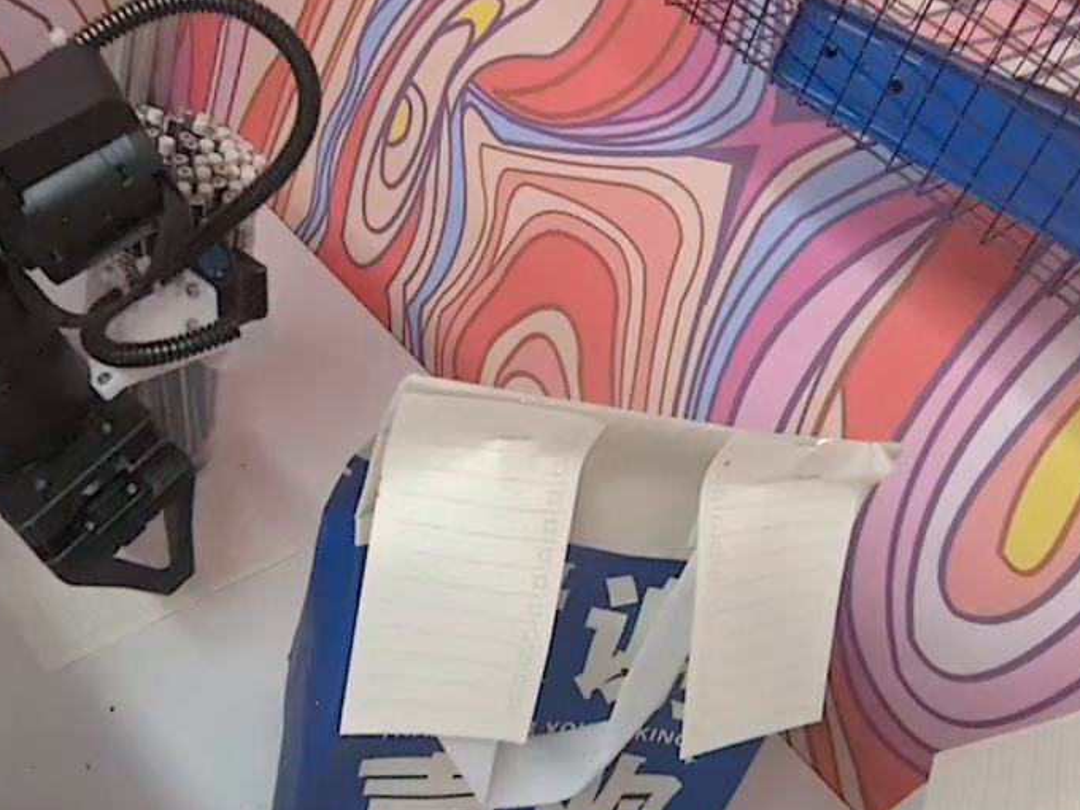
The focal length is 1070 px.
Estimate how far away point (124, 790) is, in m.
0.480
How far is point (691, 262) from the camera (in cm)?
65.0
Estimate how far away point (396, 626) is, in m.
0.390
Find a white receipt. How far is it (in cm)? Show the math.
Location: (475, 474)
Opposite edges: (367, 550), (559, 595)
Span in the image = sqrt((559 - 367)^2 + (595 - 550)^2) = 197 px
Real span ≈ 7.1 cm
Distance = focal length * real span / span in the image = 1070 * 7.1 / 197 = 38.6 cm
